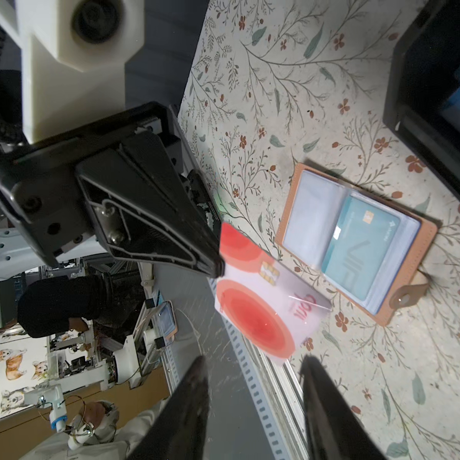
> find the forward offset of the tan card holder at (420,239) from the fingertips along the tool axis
12.4 centimetres
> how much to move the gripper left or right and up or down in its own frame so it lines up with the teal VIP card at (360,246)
Right by 10.3 centimetres, down by 4.3 centimetres
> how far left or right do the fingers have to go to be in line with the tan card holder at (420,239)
Right by 13.9 centimetres
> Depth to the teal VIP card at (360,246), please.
25.0 centimetres
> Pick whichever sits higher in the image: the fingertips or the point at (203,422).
The fingertips
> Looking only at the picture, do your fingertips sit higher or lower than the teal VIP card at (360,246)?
Lower
